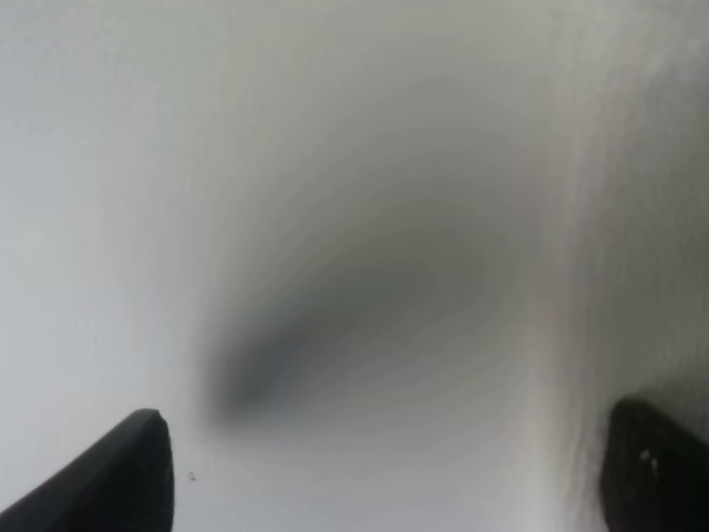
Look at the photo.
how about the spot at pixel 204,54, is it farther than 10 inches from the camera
no

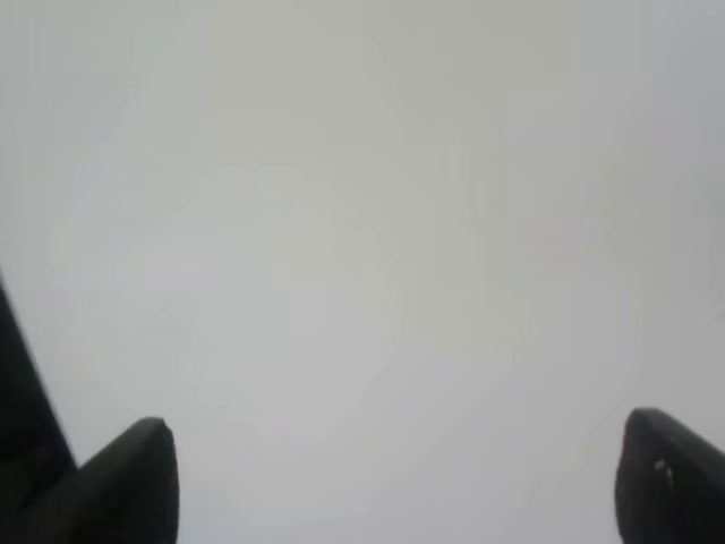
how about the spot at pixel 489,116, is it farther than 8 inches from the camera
yes

